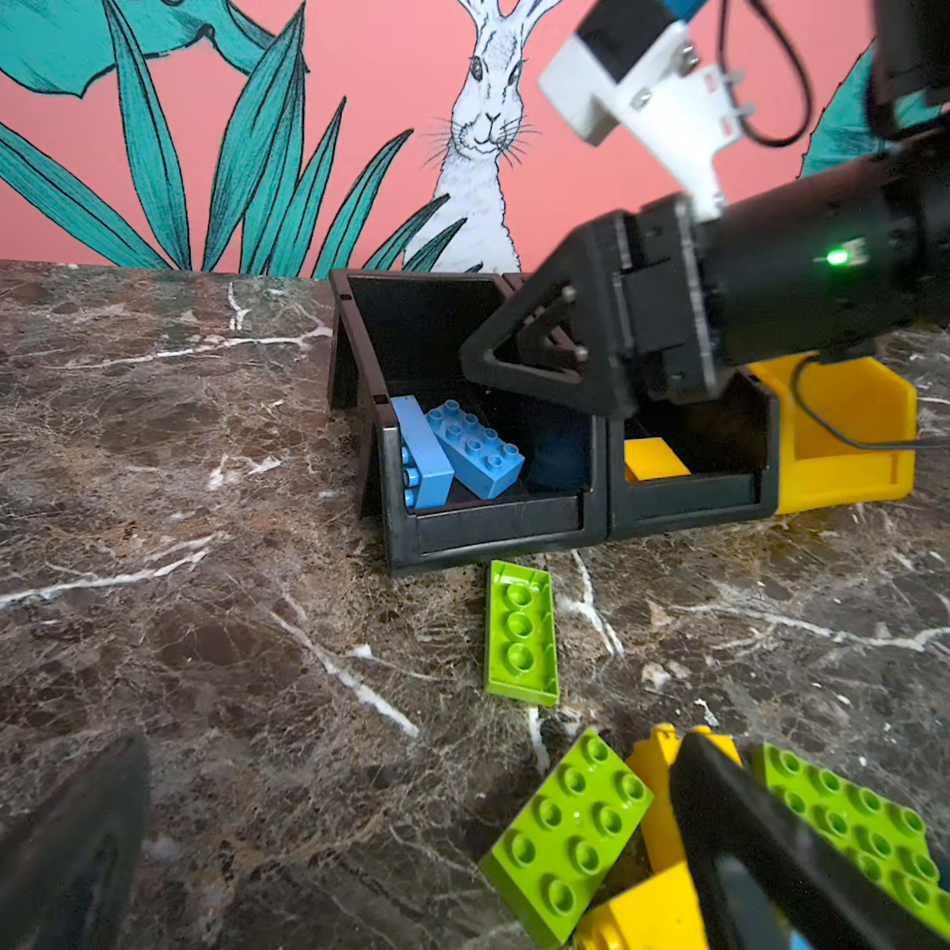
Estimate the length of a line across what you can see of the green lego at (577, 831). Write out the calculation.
Actual span ≈ 6.4 cm
Endpoints: (513, 911), (629, 768)
Apparent span = √((629 − 513)² + (911 − 768)²) = 184 px
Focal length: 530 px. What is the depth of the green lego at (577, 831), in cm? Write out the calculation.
Depth = focal length × actual span ÷ apparent span = 530 × 6.4 ÷ 184 = 18.4 cm
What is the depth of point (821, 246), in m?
0.169
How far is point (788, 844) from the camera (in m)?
0.068
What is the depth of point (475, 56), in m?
0.440
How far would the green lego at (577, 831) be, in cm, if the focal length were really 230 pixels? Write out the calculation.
Depth = focal length × actual span ÷ apparent span = 230 × 6.4 ÷ 184 = 8.0 cm
